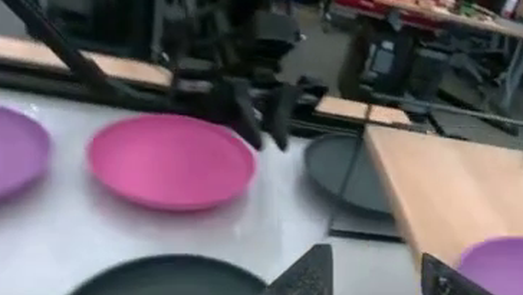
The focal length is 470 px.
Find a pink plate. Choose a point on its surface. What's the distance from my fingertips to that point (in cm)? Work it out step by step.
Where the fingertips would meet: pixel (369, 260), depth ≈ 10.9 cm
Pink plate: pixel (171, 161), depth ≈ 56.1 cm
Forward = object depth − fingertip depth = 56.1 − 10.9 = 45.2 cm
Right of the fingertips ≈ -19.5 cm
Down from the fingertips ≈ -4.2 cm
Distance = √(forward² + right² + down²) = √(45.2² + (-19.5)² + (-4.2)²) = 49.4 cm
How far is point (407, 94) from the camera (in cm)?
313.0
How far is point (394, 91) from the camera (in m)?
2.971
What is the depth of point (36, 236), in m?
0.422
